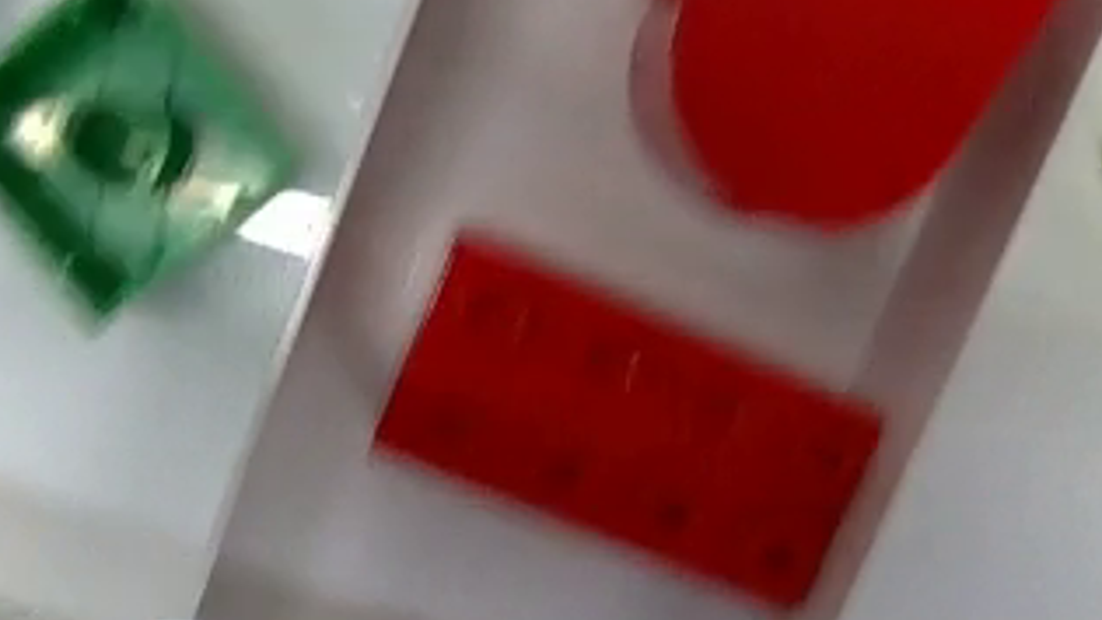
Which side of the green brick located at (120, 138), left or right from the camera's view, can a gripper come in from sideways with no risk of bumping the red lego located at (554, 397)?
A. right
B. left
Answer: B
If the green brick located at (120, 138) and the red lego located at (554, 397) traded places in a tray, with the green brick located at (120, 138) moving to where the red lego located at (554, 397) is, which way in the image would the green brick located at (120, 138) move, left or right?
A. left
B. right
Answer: B
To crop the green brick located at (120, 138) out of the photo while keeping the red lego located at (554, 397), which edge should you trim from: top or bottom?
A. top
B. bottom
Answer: A
